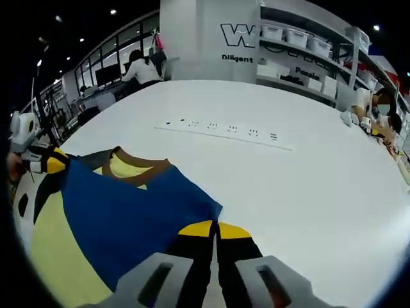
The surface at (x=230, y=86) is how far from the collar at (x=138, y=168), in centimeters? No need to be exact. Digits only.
58
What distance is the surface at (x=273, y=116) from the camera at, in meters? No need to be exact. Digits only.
0.33
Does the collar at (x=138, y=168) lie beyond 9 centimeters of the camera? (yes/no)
yes
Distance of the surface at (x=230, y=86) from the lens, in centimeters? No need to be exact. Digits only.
58
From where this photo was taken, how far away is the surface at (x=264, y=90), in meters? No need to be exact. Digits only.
0.56
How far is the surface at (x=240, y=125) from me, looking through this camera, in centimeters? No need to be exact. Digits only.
28
